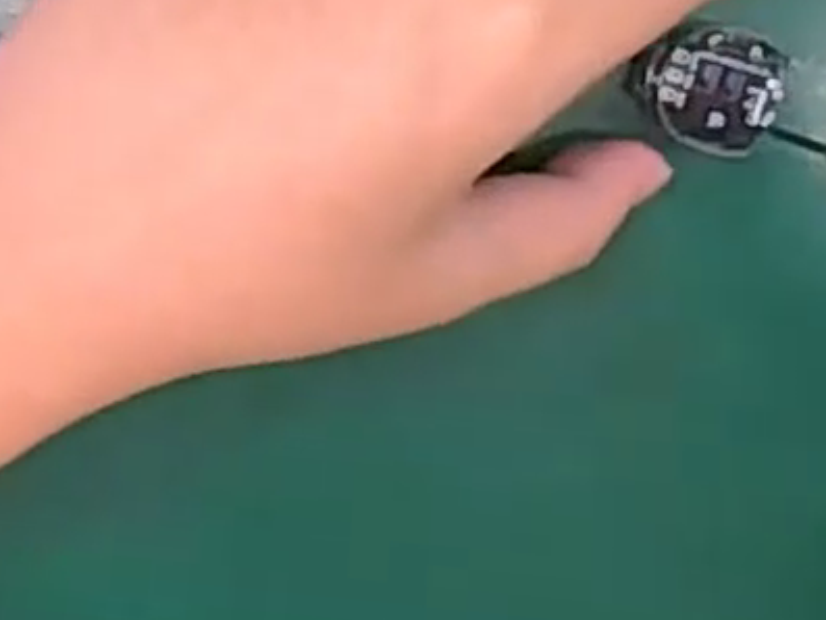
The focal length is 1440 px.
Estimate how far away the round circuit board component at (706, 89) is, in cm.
29.2
